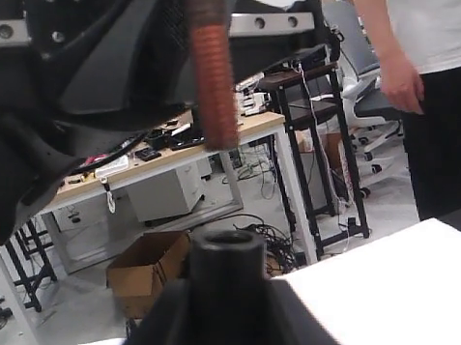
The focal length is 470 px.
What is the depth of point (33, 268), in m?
2.874
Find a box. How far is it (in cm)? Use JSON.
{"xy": [138, 274], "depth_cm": 200.6}
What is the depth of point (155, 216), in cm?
310.9
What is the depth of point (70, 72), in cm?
14.2
